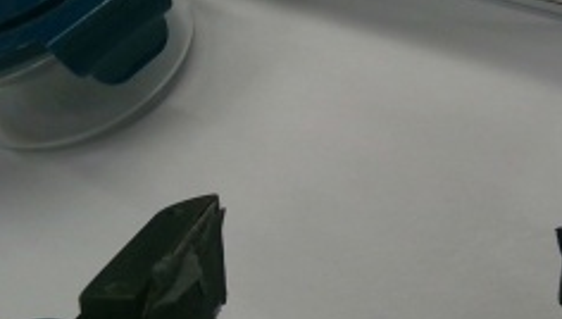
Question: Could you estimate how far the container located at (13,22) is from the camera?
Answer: 0.21 meters, roughly.

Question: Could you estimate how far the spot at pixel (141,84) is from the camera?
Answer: 0.25 meters, roughly.

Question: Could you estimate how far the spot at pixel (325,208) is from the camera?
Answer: 0.20 meters, roughly.

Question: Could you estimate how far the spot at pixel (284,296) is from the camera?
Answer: 0.19 meters, roughly.

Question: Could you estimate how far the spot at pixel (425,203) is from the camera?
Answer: 0.19 meters, roughly.

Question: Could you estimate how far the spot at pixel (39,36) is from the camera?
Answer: 0.20 meters, roughly.

